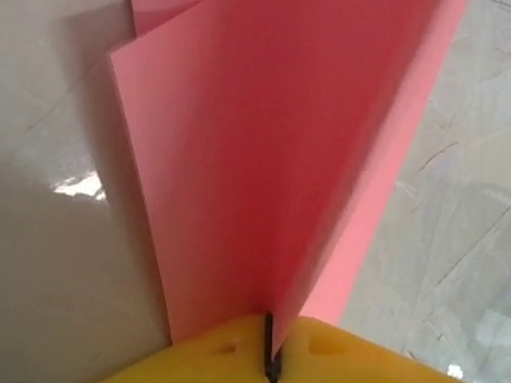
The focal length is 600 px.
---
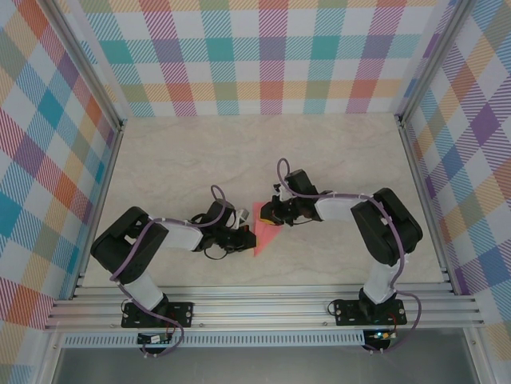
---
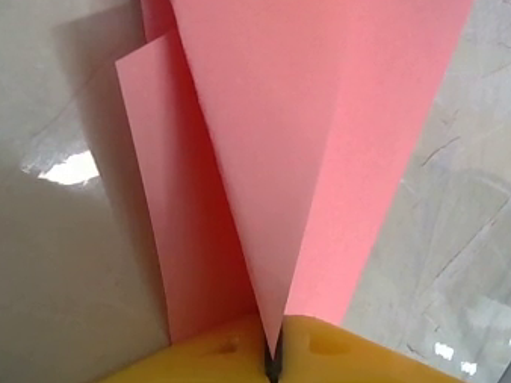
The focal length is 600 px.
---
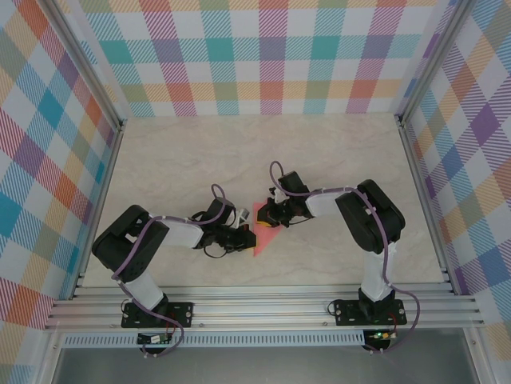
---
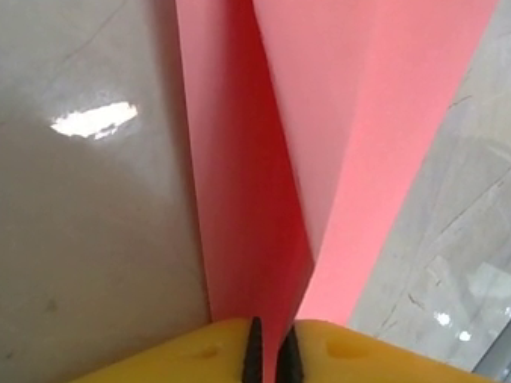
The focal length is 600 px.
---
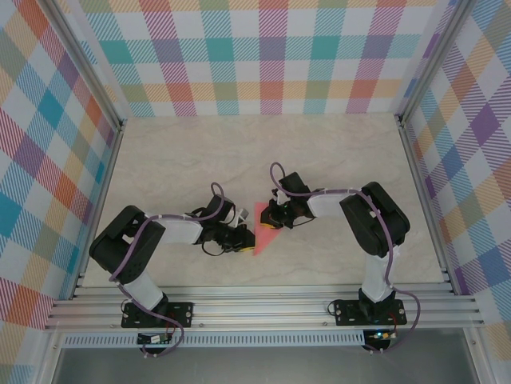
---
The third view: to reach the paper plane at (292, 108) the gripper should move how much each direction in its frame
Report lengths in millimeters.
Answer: 3 millimeters right, 36 millimeters up, 12 millimeters forward
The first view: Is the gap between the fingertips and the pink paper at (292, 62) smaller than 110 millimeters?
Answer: yep
